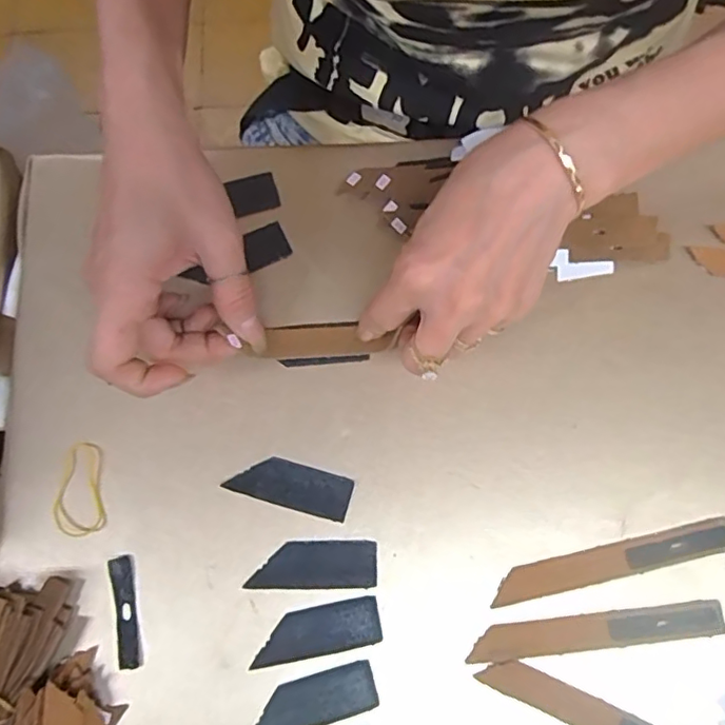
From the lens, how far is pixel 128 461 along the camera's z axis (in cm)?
32.0

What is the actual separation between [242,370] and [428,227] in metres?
0.13

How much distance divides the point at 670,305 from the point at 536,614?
181 mm

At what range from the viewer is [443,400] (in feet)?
1.04

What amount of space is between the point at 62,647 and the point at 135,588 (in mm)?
43

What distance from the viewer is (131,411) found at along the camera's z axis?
323 millimetres

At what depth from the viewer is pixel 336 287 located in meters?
0.34

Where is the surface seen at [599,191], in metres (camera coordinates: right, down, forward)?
(0.105, -0.076, 0.259)

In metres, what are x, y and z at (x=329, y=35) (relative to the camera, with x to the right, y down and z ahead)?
(-0.018, -0.180, 0.330)

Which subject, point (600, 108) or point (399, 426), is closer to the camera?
point (600, 108)

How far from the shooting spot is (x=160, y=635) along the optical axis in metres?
0.30

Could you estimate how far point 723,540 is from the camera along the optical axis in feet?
0.96

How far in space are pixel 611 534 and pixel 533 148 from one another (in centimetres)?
19.4

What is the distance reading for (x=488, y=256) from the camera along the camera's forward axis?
25.1 cm

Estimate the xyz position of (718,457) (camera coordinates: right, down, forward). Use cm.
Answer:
(18.7, 5.0, 30.4)

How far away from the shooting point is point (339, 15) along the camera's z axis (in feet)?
1.04

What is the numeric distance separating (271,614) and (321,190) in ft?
0.78

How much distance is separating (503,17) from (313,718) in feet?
1.11

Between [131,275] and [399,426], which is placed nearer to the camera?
[131,275]

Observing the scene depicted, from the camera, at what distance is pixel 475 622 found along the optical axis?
292mm

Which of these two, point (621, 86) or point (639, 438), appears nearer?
point (621, 86)
